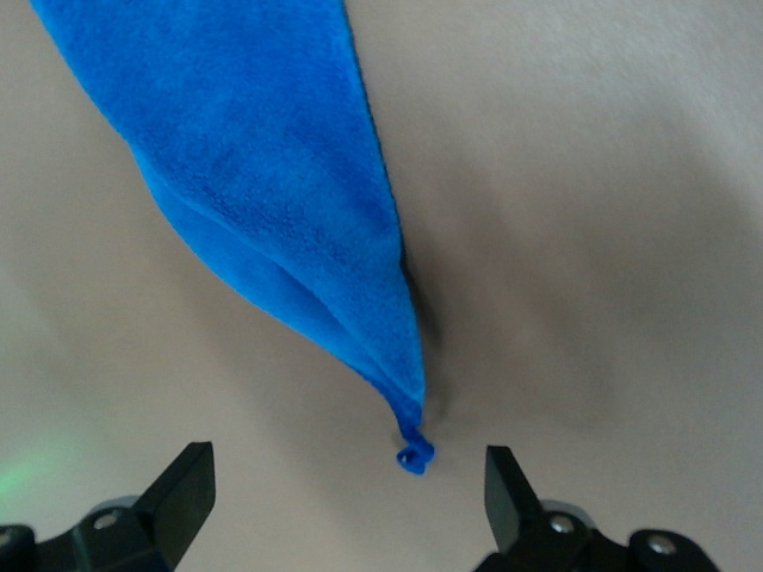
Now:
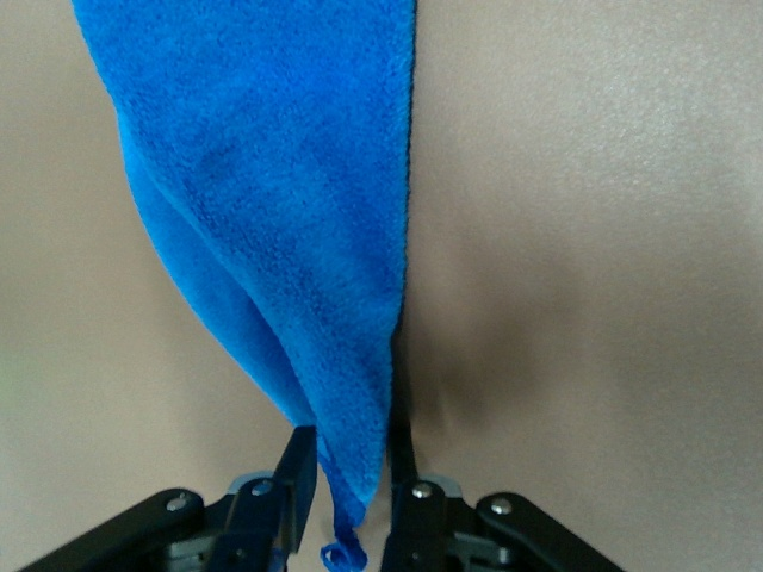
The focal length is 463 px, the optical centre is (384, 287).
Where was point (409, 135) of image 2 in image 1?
[366, 97]
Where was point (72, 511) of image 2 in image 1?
hidden
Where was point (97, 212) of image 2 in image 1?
[136, 244]
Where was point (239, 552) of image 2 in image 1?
on the gripper
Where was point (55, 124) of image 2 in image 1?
[81, 183]
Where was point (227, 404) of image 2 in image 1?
[287, 366]
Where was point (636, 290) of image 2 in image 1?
[576, 162]
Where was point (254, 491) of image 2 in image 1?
on the gripper
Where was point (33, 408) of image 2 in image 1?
[132, 425]
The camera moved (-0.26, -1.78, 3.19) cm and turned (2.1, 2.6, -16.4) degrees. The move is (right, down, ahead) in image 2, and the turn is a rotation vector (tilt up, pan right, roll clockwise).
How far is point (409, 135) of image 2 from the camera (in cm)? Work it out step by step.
In image 1: (366, 97)
Lens distortion: small
Corrected for the turn = (366, 97) rotated by (-2.1, -2.6, 16.4) degrees = (397, 116)
Shift in y = 116 - 135 = -19 px
Pixels from centre = 116 - 287 = -171 px
Depth = (focal length * move down - pixels from centre * move ahead) / shift = (463 * (-1.78) - (-171) * 3.19) / (-19) = (-824.14 - (-545.49)) / (-19) = -278.65 / (-19) = 14.7 cm
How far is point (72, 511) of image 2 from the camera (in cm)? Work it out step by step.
In image 1: hidden, so can't triangulate
Depth ~ 24.4 cm
